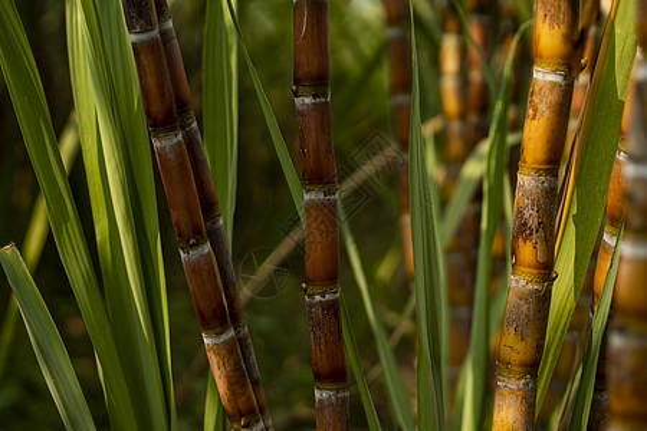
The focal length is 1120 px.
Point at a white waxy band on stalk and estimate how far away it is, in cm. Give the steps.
Pixel: (515, 382)
Edges: (496, 381), (535, 384)
Apparent size = sqrt((535 - 496)**2 + (384 - 381)**2) = 39 px
True size ~ 3.6 cm
Distance = focal length * true size / apparent size = 1120 * 3.6 / 39 = 103.4 cm
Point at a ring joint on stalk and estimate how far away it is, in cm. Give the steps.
Pixel: (534, 279)
Edges: (511, 277), (555, 279)
Apparent size = sqrt((555 - 511)**2 + (279 - 277)**2) = 44 px
True size ~ 3.9 cm
Distance = focal length * true size / apparent size = 1120 * 3.9 / 44 = 99.3 cm
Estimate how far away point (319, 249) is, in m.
1.041
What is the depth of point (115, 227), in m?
1.145
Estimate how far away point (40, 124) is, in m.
1.084
